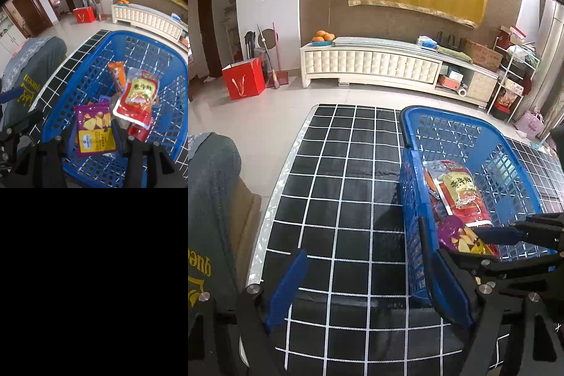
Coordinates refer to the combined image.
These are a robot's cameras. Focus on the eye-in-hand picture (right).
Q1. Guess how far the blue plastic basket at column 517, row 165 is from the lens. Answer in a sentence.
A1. From the lens, the blue plastic basket at column 517, row 165 is about 0.217 m away.

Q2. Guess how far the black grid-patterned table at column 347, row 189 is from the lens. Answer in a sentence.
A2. From the lens, the black grid-patterned table at column 347, row 189 is about 0.309 m away.

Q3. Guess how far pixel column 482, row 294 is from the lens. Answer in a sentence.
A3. From the lens, pixel column 482, row 294 is about 0.064 m away.

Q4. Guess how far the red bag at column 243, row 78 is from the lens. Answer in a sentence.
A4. From the lens, the red bag at column 243, row 78 is about 1.154 m away.

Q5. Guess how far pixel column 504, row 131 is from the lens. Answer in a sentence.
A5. From the lens, pixel column 504, row 131 is about 1.428 m away.

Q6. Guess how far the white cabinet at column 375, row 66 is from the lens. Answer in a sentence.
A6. From the lens, the white cabinet at column 375, row 66 is about 1.311 m away.

